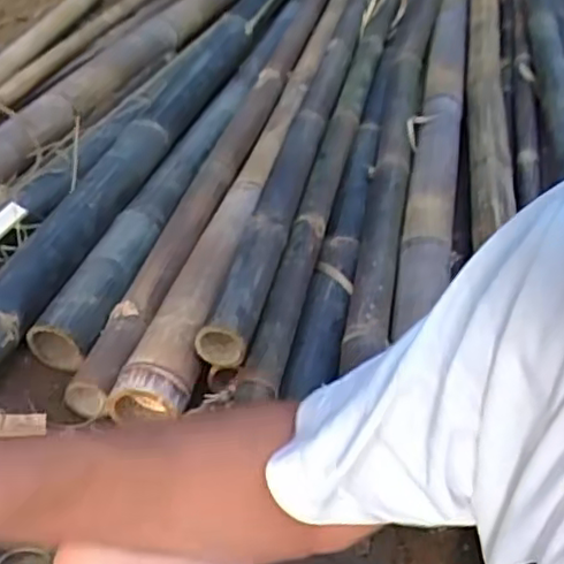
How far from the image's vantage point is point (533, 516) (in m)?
0.315

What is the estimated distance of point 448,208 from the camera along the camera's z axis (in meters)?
1.369

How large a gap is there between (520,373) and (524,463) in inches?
1.58

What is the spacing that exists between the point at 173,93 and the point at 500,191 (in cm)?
73.0

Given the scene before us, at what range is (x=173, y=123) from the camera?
1.568m

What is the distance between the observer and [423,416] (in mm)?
348

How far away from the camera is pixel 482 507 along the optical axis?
0.345 metres

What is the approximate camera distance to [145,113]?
1578 mm

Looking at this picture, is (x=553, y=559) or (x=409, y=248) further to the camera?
(x=409, y=248)

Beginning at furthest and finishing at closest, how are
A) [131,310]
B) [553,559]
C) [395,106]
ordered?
[395,106], [131,310], [553,559]

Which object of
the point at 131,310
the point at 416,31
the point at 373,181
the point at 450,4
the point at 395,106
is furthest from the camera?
the point at 450,4

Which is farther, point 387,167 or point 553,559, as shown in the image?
point 387,167

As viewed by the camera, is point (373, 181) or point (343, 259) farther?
point (373, 181)

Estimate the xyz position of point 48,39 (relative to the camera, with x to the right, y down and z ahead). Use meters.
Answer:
(-0.710, -0.738, 2.234)

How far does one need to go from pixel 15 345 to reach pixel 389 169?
29.76 inches

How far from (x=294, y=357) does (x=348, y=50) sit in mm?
1105

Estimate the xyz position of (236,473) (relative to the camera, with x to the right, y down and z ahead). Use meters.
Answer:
(-0.024, 0.099, 0.388)

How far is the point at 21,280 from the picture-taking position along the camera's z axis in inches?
44.14

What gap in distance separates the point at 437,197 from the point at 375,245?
0.690 ft

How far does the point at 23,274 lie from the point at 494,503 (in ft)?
3.085

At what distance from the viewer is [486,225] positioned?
1.376 m

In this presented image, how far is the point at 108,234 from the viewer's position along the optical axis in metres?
1.271

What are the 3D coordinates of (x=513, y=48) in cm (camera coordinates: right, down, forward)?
(62.5, -62.9, 202.8)
